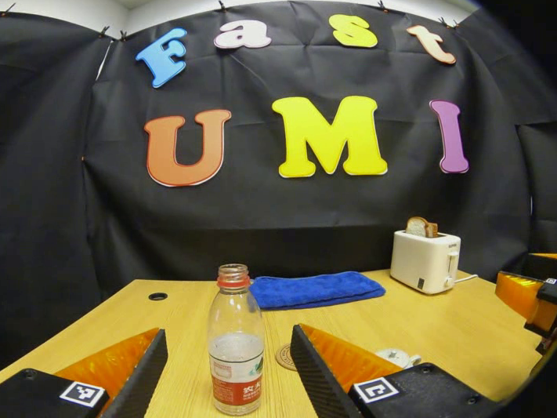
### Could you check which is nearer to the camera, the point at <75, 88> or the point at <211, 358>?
The point at <211, 358>

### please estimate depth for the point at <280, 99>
Roughly 71.5 centimetres

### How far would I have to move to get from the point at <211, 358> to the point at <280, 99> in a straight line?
Roughly 76.0 centimetres

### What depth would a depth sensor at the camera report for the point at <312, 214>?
Roughly 71.2 centimetres

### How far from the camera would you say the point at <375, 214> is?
Roughly 72.8 centimetres

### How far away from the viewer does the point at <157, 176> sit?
Roughly 71.6 centimetres

